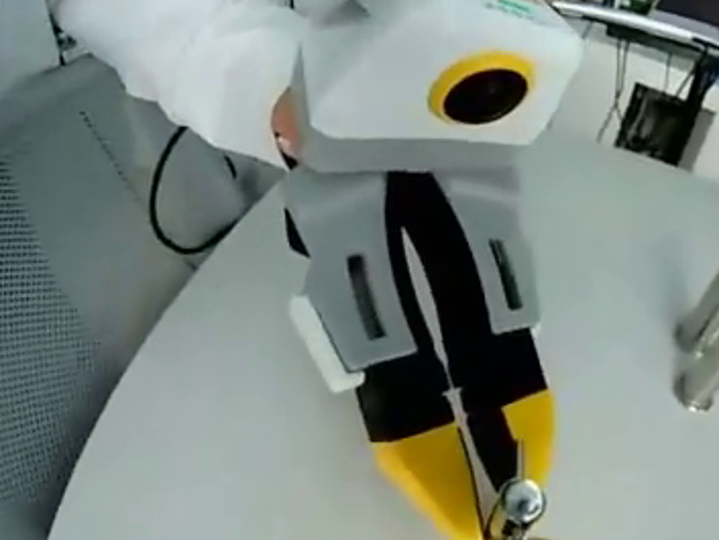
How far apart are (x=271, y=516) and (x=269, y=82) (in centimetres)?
17.2

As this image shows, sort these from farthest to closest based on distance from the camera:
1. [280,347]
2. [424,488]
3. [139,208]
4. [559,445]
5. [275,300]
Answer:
[139,208] → [275,300] → [280,347] → [559,445] → [424,488]

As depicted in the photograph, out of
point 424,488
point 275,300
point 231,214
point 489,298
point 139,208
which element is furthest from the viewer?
point 231,214

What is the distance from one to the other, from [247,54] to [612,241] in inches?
11.01

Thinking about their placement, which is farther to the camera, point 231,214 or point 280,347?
point 231,214

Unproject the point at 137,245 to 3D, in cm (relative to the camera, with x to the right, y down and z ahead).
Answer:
(-15.8, -2.3, 27.6)

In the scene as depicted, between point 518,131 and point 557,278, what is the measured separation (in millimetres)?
167

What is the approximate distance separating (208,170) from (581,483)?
31.7cm

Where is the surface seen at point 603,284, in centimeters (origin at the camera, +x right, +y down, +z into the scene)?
(15.8, 0.6, 25.2)

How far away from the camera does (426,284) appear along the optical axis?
0.257 meters

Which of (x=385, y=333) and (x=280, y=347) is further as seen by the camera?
(x=280, y=347)

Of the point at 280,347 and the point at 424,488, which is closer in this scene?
the point at 424,488

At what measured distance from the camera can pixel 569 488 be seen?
151 millimetres

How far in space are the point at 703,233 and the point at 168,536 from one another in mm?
459

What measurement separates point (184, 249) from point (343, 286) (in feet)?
0.720

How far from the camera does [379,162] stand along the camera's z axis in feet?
0.413

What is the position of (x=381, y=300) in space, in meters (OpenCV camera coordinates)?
(0.006, 0.009, 0.123)

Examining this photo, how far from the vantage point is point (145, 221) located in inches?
11.05

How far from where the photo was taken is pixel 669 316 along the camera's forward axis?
22.7 cm

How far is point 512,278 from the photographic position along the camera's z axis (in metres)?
0.139

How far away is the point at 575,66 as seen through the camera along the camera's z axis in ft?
0.312

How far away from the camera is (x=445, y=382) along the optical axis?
117mm

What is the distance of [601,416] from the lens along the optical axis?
0.580 feet
